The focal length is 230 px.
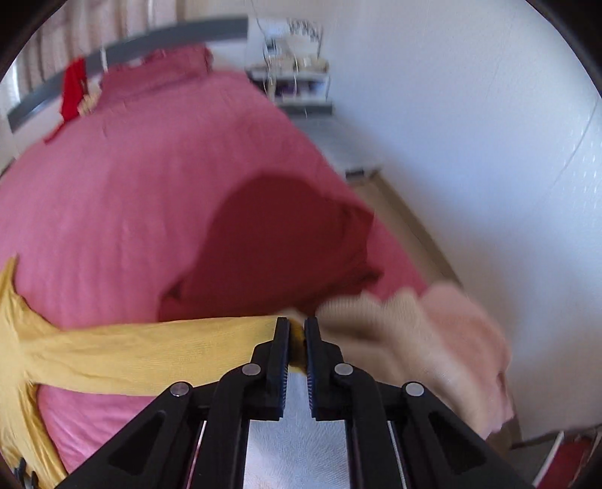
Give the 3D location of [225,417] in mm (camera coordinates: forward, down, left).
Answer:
(55, 47, 21)

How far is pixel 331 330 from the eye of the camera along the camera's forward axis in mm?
175

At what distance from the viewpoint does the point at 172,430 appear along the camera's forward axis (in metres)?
0.046

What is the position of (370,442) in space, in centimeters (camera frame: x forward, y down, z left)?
(4.5, 4.9, -2.0)

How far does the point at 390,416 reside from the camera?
65 mm

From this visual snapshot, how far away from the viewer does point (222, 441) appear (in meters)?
0.046

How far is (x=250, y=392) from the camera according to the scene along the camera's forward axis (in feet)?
0.238

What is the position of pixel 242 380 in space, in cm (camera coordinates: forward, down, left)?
(7.3, 4.3, 1.9)

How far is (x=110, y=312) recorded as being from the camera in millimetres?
227

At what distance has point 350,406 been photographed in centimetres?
6.6

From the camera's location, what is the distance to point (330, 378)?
78 millimetres

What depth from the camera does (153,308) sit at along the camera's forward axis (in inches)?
9.50
